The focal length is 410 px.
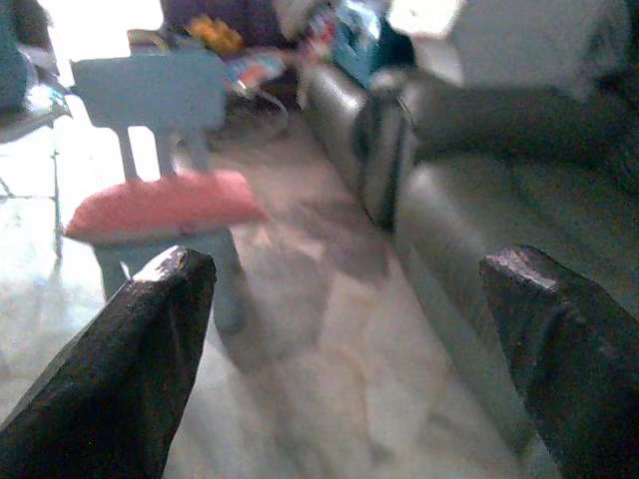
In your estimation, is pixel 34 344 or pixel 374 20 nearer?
pixel 34 344

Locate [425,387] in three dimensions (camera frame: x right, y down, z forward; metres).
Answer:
(0.243, 0.356, 0.928)

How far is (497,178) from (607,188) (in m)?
0.29

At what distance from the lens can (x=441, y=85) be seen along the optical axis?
3.300ft

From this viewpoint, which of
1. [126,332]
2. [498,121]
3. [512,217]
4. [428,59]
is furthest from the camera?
[428,59]

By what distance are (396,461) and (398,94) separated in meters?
0.91

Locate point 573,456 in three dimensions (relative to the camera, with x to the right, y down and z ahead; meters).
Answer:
(0.046, 0.040, 0.073)

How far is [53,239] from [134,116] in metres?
0.68

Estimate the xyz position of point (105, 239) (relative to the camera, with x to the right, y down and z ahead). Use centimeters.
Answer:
(-46.5, 1.3, 86.6)

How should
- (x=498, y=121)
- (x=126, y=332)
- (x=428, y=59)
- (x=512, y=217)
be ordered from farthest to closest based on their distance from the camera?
(x=428, y=59) → (x=498, y=121) → (x=512, y=217) → (x=126, y=332)

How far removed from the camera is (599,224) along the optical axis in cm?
82.1

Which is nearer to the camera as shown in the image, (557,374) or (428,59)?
(557,374)

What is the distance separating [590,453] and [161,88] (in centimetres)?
109.2

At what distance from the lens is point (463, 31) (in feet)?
3.03

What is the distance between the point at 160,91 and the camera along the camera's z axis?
3.248 feet

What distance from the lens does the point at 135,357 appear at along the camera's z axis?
2.38 inches

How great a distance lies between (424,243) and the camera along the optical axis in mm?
891

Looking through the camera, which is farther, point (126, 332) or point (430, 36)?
point (430, 36)

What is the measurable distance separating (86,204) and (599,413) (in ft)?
3.38

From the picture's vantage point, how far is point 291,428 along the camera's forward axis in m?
0.85

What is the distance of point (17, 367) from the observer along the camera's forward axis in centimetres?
95.4

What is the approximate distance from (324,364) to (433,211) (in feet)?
1.47

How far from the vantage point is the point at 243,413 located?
87.7 centimetres
